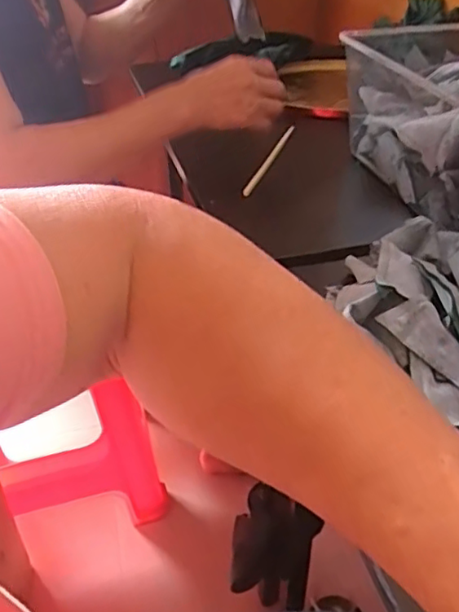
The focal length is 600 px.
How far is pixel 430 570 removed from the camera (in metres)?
0.19

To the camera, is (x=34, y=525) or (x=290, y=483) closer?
(x=290, y=483)

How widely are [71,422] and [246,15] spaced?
71.4cm

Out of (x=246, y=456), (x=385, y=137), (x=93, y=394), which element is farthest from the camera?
(x=93, y=394)

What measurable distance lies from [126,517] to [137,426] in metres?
0.22

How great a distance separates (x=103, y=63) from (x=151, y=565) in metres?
0.95

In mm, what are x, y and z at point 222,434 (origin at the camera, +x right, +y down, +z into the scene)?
(-3, 53, 249)

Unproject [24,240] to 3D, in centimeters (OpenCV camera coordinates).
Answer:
(-7.3, -2.3, 21.8)

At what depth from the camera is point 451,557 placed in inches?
7.42

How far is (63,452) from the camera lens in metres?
1.10

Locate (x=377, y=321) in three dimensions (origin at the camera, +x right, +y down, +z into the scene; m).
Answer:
(0.113, 0.012, 0.457)

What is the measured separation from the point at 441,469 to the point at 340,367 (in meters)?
0.05

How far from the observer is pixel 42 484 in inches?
44.34

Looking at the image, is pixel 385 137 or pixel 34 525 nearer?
pixel 385 137

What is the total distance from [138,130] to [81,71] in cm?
38.8

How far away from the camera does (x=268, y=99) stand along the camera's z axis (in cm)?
75.6

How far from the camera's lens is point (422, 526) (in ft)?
0.64

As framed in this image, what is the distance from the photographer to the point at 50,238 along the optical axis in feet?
0.78

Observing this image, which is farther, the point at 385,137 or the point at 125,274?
the point at 385,137

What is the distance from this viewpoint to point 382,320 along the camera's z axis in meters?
0.46

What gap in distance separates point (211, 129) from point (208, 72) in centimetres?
7.2

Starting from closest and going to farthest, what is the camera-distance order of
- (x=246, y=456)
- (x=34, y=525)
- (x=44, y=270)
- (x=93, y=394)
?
(x=44, y=270) < (x=246, y=456) < (x=93, y=394) < (x=34, y=525)

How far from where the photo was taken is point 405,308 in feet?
1.47
